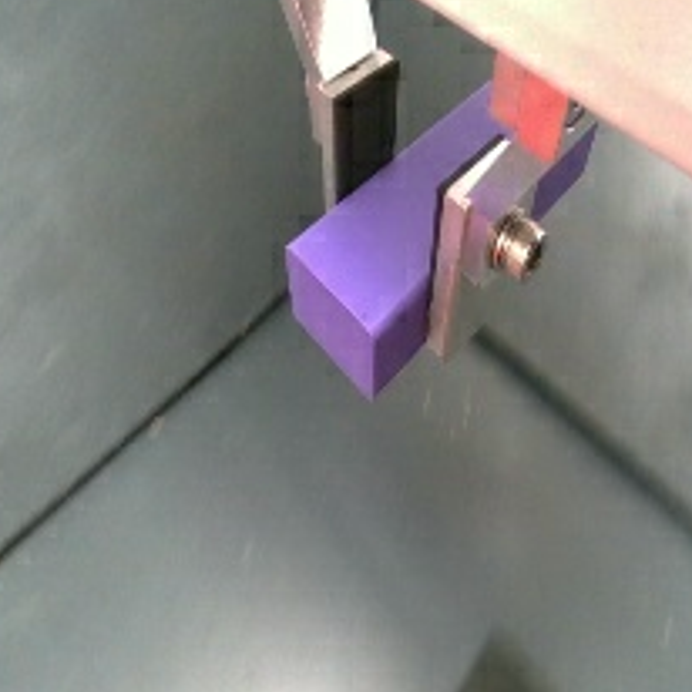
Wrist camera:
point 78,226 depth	297 mm
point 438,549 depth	277 mm
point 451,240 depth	123 mm
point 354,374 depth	145 mm
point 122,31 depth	305 mm
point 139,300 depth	313 mm
